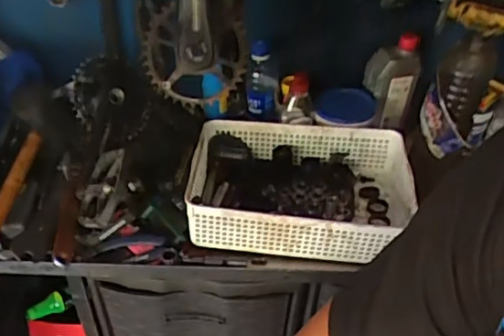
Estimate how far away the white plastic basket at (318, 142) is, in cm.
86.5
